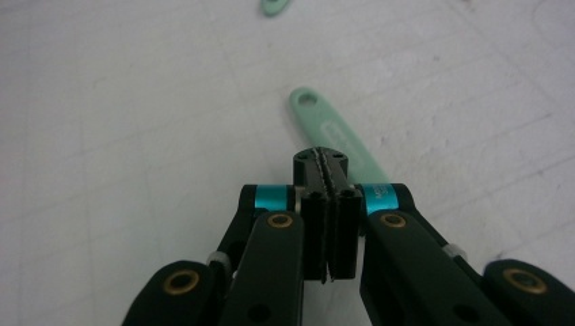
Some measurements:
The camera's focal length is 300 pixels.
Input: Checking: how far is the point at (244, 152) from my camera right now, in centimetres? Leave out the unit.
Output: 12.1
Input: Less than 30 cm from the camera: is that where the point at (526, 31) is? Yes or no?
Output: Yes
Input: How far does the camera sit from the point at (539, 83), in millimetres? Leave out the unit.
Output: 133
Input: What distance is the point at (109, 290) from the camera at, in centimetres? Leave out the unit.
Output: 9.8
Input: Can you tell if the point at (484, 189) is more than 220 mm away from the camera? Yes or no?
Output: No
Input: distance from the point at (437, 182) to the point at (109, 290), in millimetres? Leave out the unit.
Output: 123
